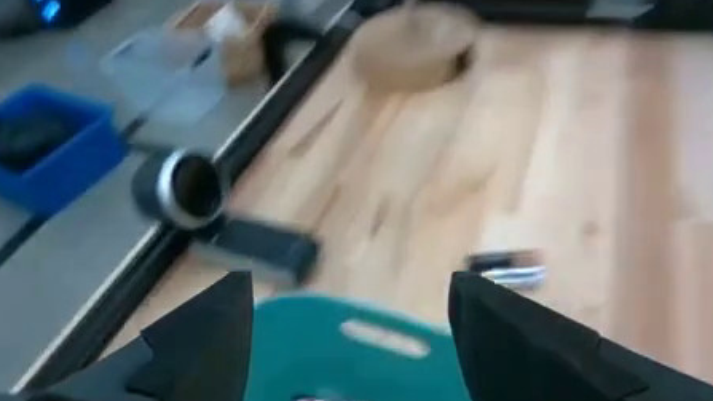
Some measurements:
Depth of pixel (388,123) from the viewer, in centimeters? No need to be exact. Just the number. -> 53
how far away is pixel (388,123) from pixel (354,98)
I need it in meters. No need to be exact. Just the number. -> 0.06
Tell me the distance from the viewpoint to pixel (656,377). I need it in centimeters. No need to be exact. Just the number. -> 7
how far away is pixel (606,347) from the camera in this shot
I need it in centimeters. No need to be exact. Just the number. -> 8
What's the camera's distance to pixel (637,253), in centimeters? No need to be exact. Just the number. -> 38
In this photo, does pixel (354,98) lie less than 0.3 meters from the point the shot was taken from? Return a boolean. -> False
